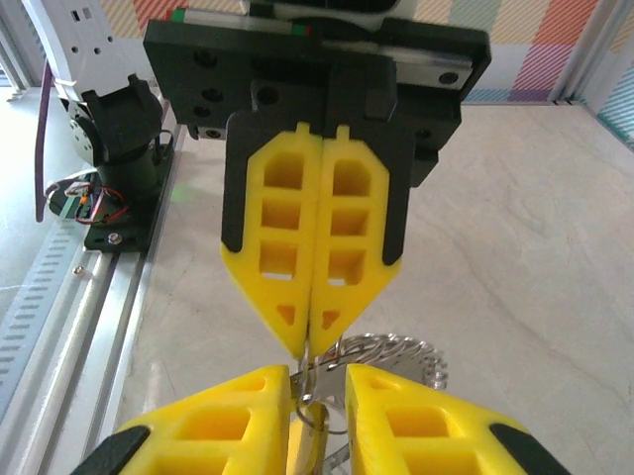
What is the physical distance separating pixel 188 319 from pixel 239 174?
0.308 m

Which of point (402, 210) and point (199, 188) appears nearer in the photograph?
point (402, 210)

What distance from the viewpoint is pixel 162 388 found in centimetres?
33.1

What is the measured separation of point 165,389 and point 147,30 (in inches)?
11.97

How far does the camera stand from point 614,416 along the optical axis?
331 mm

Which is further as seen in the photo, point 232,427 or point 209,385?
point 209,385

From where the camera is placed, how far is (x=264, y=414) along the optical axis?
68 mm

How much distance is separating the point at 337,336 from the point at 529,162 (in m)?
0.589

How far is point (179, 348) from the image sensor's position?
1.170 ft

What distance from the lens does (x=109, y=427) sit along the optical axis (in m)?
0.308

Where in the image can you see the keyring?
(308, 382)

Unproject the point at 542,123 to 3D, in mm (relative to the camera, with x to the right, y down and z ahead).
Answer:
(395, -199, 663)

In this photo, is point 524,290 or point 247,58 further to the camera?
point 524,290

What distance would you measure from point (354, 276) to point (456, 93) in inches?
2.91

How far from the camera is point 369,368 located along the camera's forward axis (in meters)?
0.086

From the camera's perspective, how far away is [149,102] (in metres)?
0.404

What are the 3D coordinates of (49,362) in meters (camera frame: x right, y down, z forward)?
(-0.233, 0.110, 0.341)

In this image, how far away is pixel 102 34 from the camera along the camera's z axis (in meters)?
0.353
